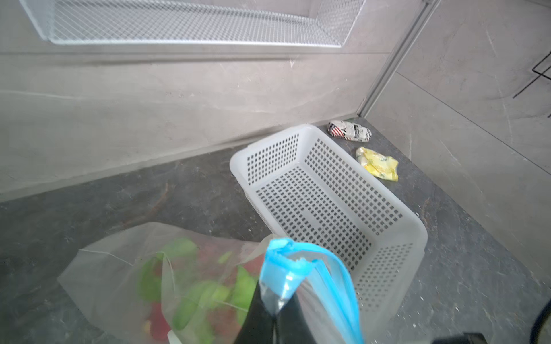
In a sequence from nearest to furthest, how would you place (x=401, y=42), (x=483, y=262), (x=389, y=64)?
1. (x=483, y=262)
2. (x=401, y=42)
3. (x=389, y=64)

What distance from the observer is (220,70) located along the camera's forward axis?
0.421 metres

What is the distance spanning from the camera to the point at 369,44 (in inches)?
24.05

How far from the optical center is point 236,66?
1.423 ft

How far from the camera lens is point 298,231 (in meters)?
0.420

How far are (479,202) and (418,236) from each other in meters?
0.463

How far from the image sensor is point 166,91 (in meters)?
0.395

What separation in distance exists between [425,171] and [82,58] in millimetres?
991

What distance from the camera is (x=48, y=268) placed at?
0.993 ft

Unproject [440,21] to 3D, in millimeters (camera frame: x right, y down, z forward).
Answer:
(516, -415, 597)

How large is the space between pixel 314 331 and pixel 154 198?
1.378ft

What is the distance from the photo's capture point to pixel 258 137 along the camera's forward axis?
2.057 ft

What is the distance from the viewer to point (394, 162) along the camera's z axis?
607 mm

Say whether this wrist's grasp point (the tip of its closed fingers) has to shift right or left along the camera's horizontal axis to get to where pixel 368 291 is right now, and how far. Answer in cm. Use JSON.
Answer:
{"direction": "right", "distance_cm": 15.8}

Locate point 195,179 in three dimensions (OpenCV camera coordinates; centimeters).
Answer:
(-18.8, 3.3, 45.6)

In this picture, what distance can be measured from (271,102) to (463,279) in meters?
0.629

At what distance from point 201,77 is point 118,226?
319mm

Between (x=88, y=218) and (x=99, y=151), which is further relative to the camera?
(x=99, y=151)

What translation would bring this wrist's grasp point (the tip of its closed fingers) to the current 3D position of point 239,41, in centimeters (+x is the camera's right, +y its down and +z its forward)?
(-5.1, -21.6, 18.1)

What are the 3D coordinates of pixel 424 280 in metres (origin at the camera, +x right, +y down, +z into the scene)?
(0.331, 0.242, 0.426)

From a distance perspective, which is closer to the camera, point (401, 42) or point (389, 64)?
point (401, 42)

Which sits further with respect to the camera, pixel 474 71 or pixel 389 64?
pixel 389 64

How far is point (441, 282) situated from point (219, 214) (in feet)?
1.696

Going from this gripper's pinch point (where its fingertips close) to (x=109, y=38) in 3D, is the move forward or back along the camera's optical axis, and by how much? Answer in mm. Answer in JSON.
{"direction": "forward", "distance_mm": 119}

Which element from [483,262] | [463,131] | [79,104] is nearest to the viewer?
[79,104]

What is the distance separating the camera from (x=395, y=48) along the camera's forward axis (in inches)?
27.22

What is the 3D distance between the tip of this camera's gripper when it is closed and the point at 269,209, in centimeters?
34.5
